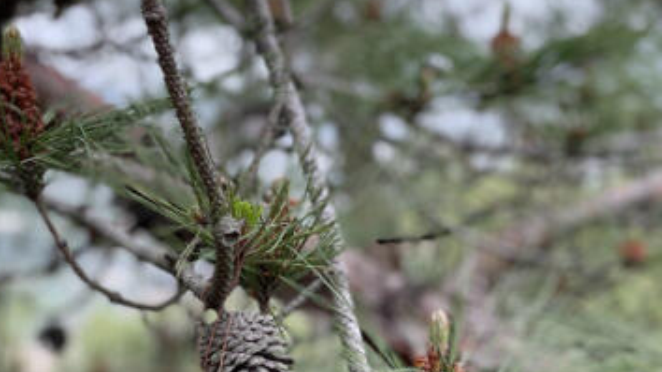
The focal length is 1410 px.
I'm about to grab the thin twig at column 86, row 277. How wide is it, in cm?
Approx. 0.5 centimetres.
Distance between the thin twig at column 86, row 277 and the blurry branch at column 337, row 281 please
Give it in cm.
Approx. 13.1 centimetres.
